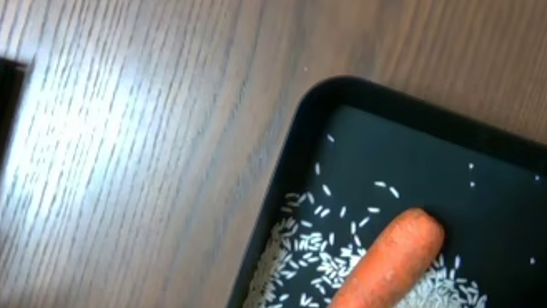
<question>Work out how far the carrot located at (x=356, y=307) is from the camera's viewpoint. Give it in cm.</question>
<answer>28.3 cm</answer>
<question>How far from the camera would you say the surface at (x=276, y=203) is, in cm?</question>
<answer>30.0 cm</answer>
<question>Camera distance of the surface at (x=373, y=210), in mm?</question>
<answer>302 mm</answer>
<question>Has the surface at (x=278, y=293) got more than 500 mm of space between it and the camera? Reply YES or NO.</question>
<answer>NO</answer>
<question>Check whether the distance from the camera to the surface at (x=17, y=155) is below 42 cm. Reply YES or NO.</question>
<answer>YES</answer>
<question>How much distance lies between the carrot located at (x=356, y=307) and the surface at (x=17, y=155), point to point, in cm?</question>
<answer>20.9 cm</answer>
